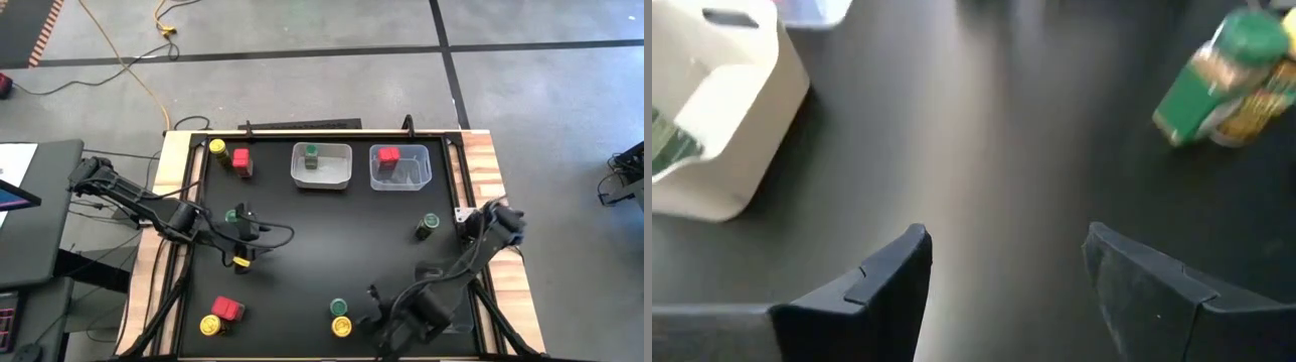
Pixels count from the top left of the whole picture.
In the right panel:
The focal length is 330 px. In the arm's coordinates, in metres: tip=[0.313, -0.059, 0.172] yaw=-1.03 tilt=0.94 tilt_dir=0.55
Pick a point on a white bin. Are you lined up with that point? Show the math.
White bin: at (712, 120)
Where the gripper would land, going straight down: (993, 330)
Gap right in the image ≈ -0.289 m
Gap up in the image ≈ 0.200 m
Image right, in the arm's axes = (cos(yaw), sin(yaw)) = (cos(-1.03), sin(-1.03)) = (0.515, -0.857)
Image up, in the arm's axes = (-sin(yaw), cos(yaw)) = (0.857, 0.515)
Move = gap right × image right + gap up × image up = -0.289 × (0.515, -0.857) + 0.200 × (0.857, 0.515) = (0.023, 0.351) m
New position = tip + move = (0.313, -0.059) + (0.023, 0.351) = (0.336, 0.292) m
Distance to move = √(0.023² + 0.351²) = 0.352 m
Lined up (within 0.02 m)? 0.352 ≥ 0.02, so no
